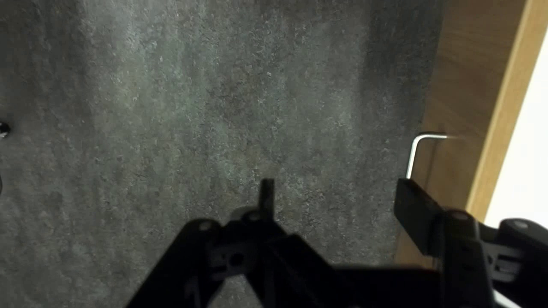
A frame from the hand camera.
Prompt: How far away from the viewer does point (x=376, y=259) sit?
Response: 133.1 cm

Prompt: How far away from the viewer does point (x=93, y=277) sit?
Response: 166.5 cm

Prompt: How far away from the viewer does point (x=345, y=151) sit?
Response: 117.2 cm

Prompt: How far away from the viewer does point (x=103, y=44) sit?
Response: 115.5 cm

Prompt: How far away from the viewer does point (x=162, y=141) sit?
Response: 128.1 cm

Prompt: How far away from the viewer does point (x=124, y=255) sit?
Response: 156.7 cm

